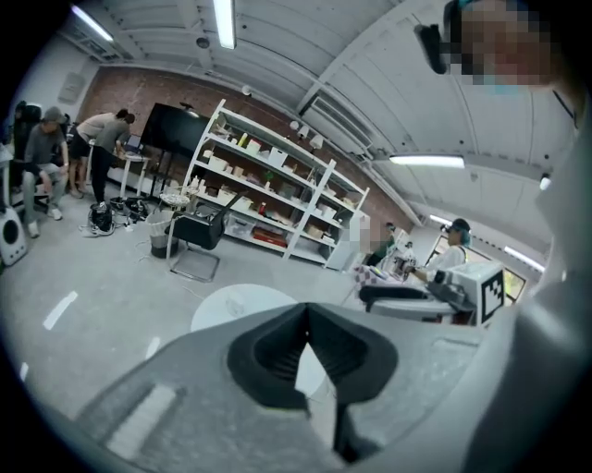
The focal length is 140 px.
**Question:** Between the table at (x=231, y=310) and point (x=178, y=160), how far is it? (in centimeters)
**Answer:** It comes to 323 cm.

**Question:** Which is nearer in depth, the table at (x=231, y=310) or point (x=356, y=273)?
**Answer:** It looks like the table at (x=231, y=310) is nearer.

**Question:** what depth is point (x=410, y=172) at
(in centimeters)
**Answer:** It's about 276 cm away.

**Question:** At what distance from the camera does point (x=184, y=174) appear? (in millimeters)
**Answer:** 2234 mm.

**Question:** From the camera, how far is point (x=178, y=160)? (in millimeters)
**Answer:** Roughly 2070 mm from the viewpoint.

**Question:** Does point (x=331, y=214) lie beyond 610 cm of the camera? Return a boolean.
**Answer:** False

